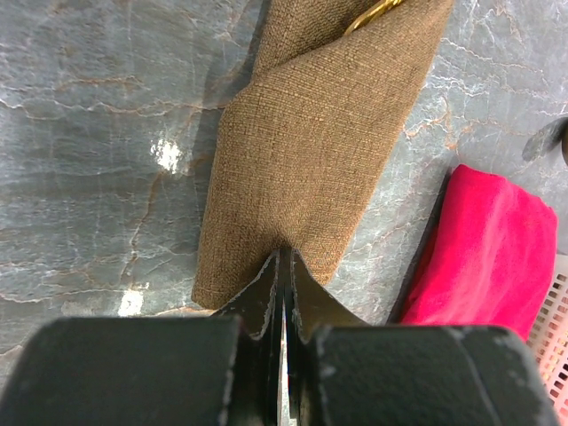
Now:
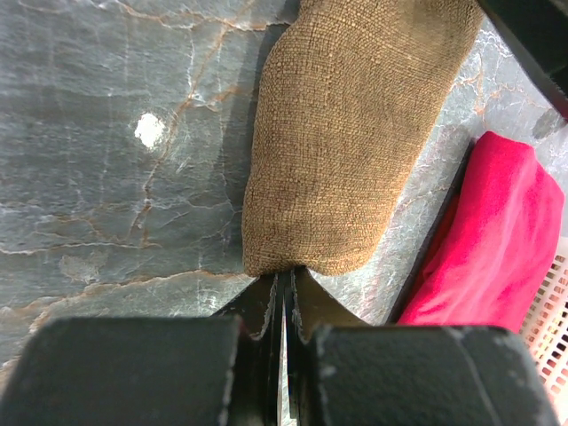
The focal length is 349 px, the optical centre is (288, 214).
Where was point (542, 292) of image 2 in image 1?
[546, 311]
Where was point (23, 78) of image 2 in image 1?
[30, 169]
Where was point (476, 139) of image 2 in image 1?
[451, 171]
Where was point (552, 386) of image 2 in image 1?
[561, 408]
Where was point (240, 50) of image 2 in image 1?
[208, 125]
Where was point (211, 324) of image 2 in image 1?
on the gripper
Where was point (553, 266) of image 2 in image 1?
[555, 285]
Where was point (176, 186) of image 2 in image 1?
[158, 239]
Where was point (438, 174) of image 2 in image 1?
[415, 206]
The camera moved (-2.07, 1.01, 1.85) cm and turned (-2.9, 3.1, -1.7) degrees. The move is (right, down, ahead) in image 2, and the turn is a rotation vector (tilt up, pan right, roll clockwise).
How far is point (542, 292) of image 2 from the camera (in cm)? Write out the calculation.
Match in image 1: (546, 311)
Lens distortion: small
With the camera's turn undone = (546, 311) rotated by (2.9, -3.1, 1.7) degrees = (512, 296)
Disparity in x = 512 - 542 = -30 px
Pixels from centre = 512 - 288 = 224 px
Depth = (focal length · move right - pixels from centre · move ahead) / disparity = (349 · (-2.07) - 224 · 1.85) / (-30) = (-722.43 - 414.4) / (-30) = -1136.83 / (-30) = 37.9 cm
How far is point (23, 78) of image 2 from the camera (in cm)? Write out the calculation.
Match in image 1: (30, 169)
Lens distortion: small
With the camera's turn undone = (30, 169) rotated by (2.9, -3.1, 1.7) degrees = (-1, 140)
Disparity in y = 140 - 78 = 62 px
Pixels from centre = 140 - 214 = -74 px
Depth = (focal length · move down - pixels from centre · move ahead) / disparity = (349 · 1.01 - (-74) · 1.85) / 62 = (352.49 - (-136.9)) / 62 = 489.39 / 62 = 7.9 cm
